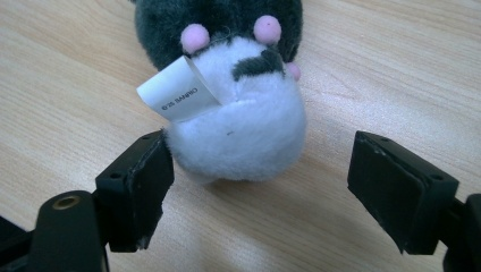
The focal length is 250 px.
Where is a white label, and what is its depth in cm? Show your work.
Location: (176, 93)
Endpoints: (161, 71), (191, 116)
Size in pixels = sqrt((191 - 161)**2 + (116 - 71)**2) = 54 px
Actual size ~ 1.6 cm
Depth = focal length * actual size / size in pixels = 250 * 1.6 / 54 = 7.4 cm
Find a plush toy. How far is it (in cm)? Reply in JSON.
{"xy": [237, 144], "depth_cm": 7.7}
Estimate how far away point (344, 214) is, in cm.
11.5
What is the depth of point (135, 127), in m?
0.13
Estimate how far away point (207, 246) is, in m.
0.12
